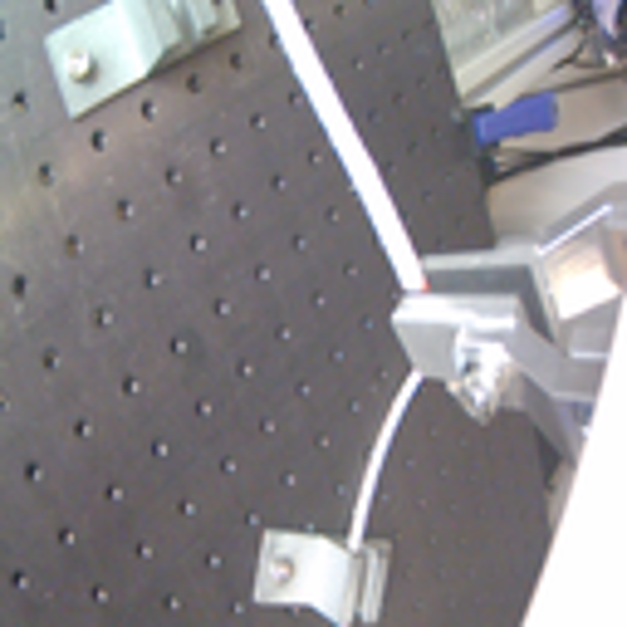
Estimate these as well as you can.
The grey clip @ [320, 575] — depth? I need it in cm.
26.5 cm

